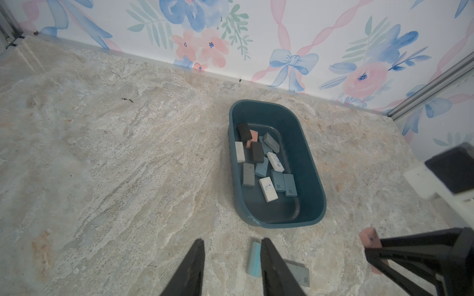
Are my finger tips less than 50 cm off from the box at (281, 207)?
Yes
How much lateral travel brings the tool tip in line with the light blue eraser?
Right by 3.4 cm
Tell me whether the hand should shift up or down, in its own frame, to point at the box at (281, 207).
Down
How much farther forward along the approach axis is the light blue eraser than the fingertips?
10.1 cm
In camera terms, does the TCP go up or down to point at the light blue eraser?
Down
